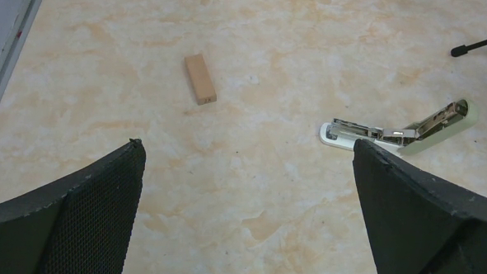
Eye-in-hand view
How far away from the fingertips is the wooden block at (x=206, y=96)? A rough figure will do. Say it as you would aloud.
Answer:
Thirteen inches
